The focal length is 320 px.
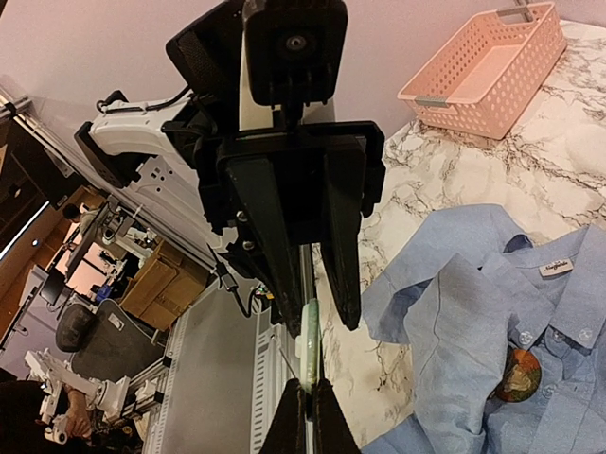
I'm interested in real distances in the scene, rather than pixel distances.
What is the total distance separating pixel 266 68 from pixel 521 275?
0.882ft

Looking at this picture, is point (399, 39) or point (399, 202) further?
point (399, 39)

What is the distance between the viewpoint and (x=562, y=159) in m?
0.299

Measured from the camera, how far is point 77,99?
1.816 ft

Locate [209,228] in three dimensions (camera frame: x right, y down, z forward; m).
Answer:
(-0.154, 0.004, 0.509)

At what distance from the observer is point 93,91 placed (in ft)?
1.803

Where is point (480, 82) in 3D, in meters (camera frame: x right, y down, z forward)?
(0.330, -0.269, 0.506)

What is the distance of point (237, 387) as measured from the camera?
51.7 cm

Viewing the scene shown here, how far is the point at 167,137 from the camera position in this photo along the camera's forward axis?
0.279m

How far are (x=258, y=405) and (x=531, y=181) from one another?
0.500m

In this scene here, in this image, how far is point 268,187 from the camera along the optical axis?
0.137m

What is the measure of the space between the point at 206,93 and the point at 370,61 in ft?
1.560

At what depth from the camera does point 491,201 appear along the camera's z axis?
0.356 m

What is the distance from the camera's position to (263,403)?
0.447 metres

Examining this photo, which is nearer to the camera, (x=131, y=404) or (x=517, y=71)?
(x=517, y=71)

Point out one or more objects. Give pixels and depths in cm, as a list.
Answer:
- pink basket (488, 66): 51.5 cm
- brooch (520, 375): 19.5 cm

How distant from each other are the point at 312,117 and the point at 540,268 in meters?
0.249

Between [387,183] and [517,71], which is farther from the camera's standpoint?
[387,183]
